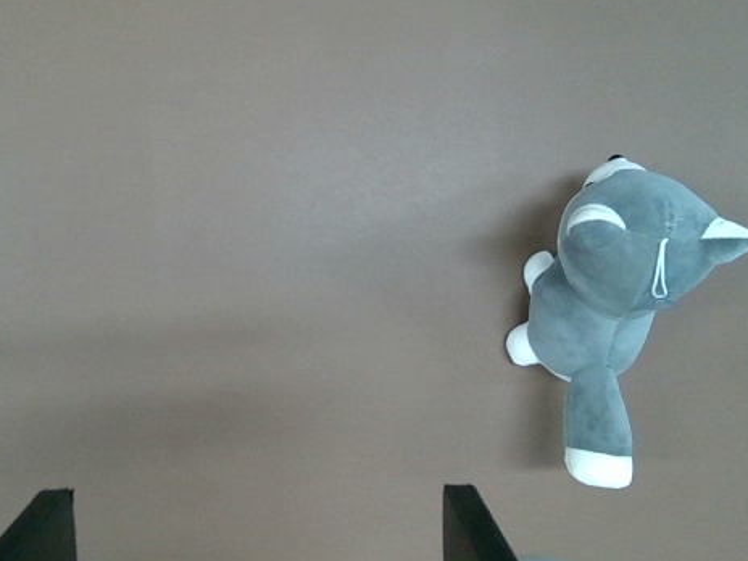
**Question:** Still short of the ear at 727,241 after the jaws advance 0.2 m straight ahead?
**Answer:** Yes

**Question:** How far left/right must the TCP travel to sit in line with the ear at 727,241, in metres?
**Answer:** 0.332 m right

